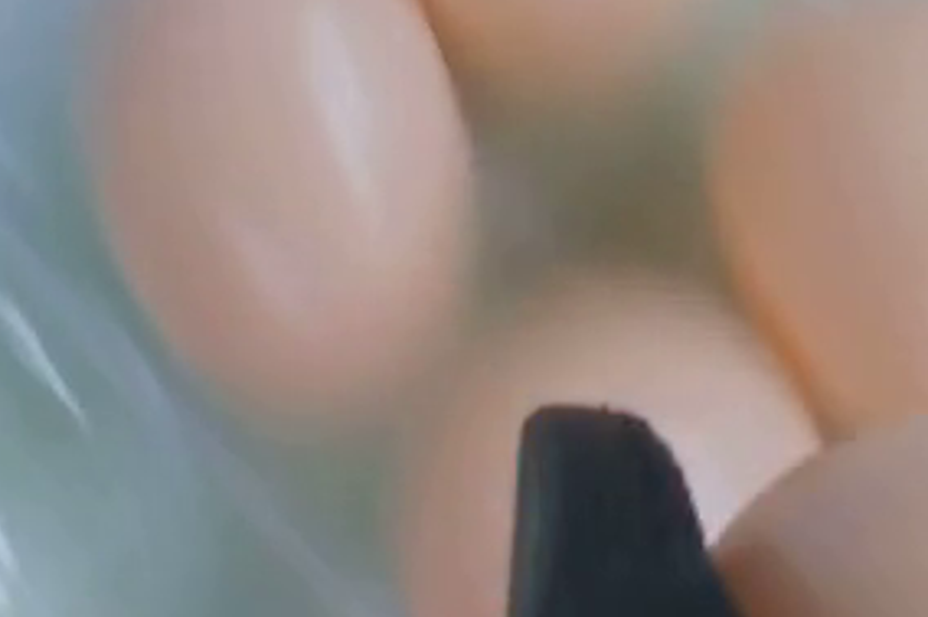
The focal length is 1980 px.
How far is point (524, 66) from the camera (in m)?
0.241
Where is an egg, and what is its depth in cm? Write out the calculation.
Pixel: (276, 135)
Endpoints: (105, 228), (451, 83)
Size in pixels = √((451 − 105)² + (228 − 83)²) = 375 px
True size ≈ 4.5 cm
Distance = focal length × true size ÷ size in pixels = 1980 × 4.5 ÷ 375 = 23.8 cm
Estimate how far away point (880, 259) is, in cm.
21.5
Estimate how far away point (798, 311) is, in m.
0.220
